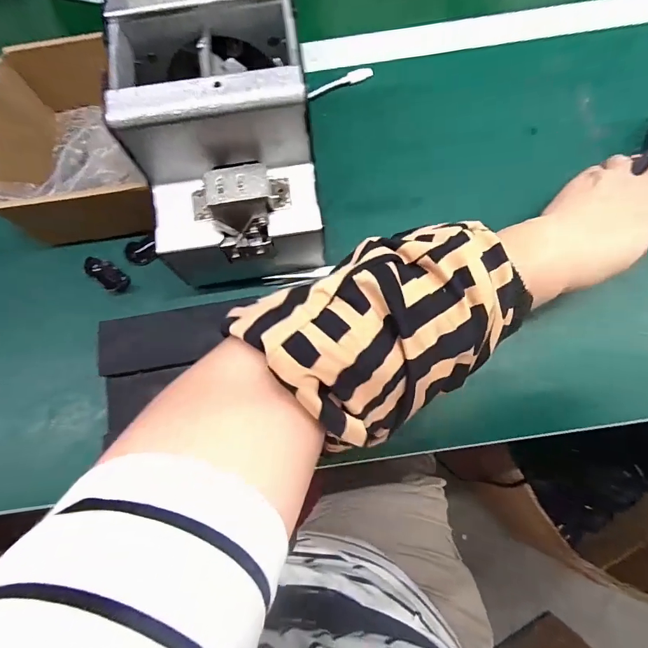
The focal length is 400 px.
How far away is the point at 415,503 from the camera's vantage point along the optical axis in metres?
0.54

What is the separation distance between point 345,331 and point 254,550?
8.7cm

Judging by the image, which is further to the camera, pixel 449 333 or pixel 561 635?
pixel 561 635

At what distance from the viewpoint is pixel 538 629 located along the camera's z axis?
2.941 feet

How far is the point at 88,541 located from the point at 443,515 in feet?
1.72

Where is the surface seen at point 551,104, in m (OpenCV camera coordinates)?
(0.238, -0.230, 0.420)

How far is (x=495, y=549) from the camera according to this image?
97.9 centimetres

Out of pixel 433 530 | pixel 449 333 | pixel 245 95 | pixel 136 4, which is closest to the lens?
pixel 449 333

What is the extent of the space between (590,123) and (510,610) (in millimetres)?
1055

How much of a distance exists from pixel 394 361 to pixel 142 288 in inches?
11.86

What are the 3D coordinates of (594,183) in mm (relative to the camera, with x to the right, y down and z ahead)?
(206, -108, 306)

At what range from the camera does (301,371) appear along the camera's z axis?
0.495 feet

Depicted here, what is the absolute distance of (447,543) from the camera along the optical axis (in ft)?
1.77

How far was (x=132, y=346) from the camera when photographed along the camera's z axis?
1.159 feet

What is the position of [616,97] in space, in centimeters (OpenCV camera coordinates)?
(29.5, -22.8, 40.4)

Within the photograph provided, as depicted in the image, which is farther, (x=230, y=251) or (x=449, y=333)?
(x=230, y=251)

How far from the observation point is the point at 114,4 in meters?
0.27

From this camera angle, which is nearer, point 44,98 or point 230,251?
point 230,251

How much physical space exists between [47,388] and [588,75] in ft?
3.89

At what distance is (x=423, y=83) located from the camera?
43.7 centimetres

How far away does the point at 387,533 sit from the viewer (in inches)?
20.77

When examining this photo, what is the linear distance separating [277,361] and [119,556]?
88 mm

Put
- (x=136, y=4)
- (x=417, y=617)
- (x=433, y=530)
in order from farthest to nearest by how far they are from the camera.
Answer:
(x=433, y=530), (x=417, y=617), (x=136, y=4)
